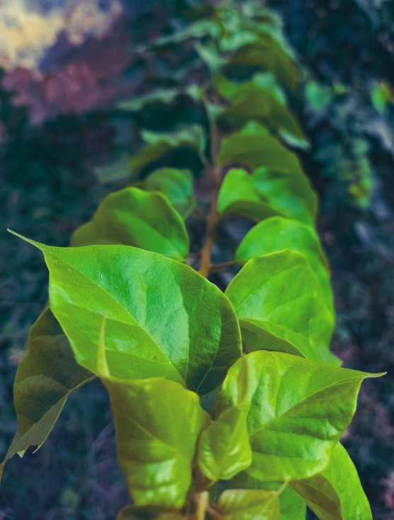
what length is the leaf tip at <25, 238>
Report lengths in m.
I'd guess 0.010 m.
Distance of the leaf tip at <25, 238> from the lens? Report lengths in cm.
Estimated at 17.5 cm.
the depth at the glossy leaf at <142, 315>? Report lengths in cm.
Around 18.0 cm.
